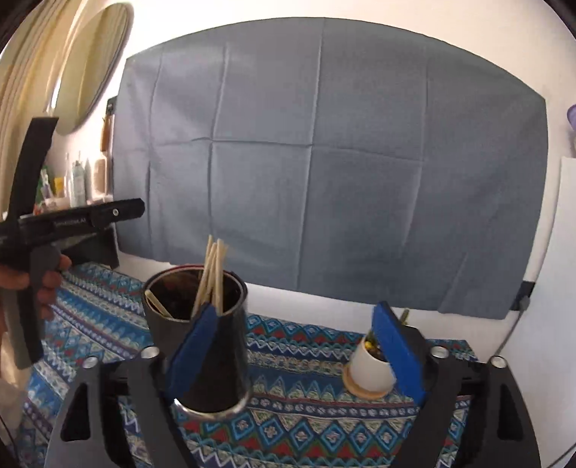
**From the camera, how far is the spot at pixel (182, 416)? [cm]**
19.8 cm

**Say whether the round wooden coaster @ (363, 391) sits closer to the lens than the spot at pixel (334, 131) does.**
Yep

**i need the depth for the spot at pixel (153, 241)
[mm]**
557 mm

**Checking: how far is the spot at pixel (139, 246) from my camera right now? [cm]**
57.8 cm

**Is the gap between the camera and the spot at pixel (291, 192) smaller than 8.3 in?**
Nope

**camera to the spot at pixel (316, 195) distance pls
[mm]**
433 mm

